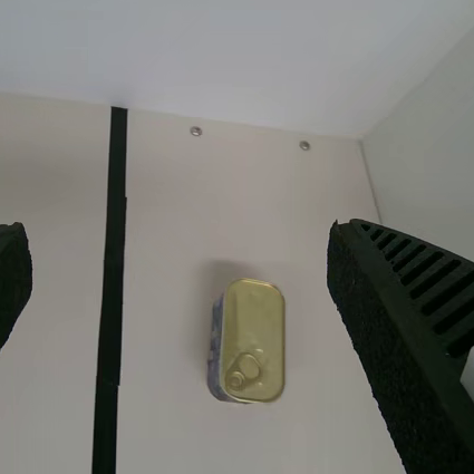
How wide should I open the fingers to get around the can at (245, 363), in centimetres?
About 6.2 centimetres.

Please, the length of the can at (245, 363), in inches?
About 3.9 inches.

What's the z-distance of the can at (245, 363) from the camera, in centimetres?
About 35.7 centimetres.

